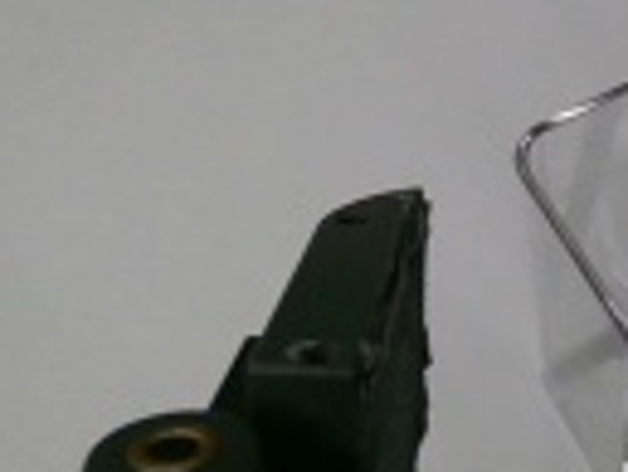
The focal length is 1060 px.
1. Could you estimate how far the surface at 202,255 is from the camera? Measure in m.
The surface at 202,255 sits 0.301 m from the camera.
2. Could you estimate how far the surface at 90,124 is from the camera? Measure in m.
The surface at 90,124 sits 0.333 m from the camera.
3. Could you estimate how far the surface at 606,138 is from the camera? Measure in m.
The surface at 606,138 sits 0.183 m from the camera.
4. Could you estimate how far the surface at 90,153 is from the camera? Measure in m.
The surface at 90,153 sits 0.328 m from the camera.
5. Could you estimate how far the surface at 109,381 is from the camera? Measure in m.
The surface at 109,381 sits 0.289 m from the camera.
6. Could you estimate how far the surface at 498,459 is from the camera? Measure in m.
The surface at 498,459 sits 0.254 m from the camera.
